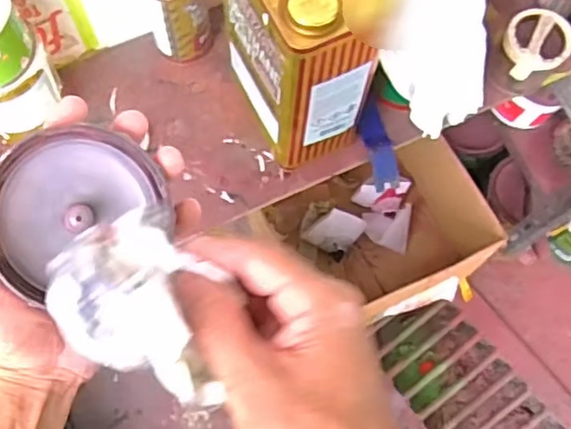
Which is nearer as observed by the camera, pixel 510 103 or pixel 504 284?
pixel 510 103

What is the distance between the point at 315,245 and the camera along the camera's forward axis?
1345 millimetres

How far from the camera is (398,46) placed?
2.230ft

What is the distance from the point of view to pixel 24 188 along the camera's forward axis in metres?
0.350

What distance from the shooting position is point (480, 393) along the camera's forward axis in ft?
4.597

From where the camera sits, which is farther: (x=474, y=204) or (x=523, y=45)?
(x=474, y=204)

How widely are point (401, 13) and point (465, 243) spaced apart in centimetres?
67.1

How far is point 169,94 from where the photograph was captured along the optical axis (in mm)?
790

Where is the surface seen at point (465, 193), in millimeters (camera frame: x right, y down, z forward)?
(332, -39, 1223)

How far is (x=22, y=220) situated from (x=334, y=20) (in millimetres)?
323

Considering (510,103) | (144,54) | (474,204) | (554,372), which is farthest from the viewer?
(554,372)

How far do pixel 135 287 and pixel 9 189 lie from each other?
4.90 inches

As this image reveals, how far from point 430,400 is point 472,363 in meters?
0.123

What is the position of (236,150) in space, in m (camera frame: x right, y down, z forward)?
(-0.060, -0.077, 0.767)

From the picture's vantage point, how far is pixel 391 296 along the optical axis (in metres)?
1.180

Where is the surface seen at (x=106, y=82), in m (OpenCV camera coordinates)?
(-0.232, -0.170, 0.807)

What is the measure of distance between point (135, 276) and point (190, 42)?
0.543m

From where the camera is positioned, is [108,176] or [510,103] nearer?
[108,176]

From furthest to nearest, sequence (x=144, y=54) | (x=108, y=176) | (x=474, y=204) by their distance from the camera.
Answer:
(x=474, y=204) → (x=144, y=54) → (x=108, y=176)

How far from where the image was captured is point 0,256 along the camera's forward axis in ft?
1.114

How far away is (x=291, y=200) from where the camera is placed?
4.517ft

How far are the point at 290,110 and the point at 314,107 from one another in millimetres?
24

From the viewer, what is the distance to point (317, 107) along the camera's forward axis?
0.636 metres
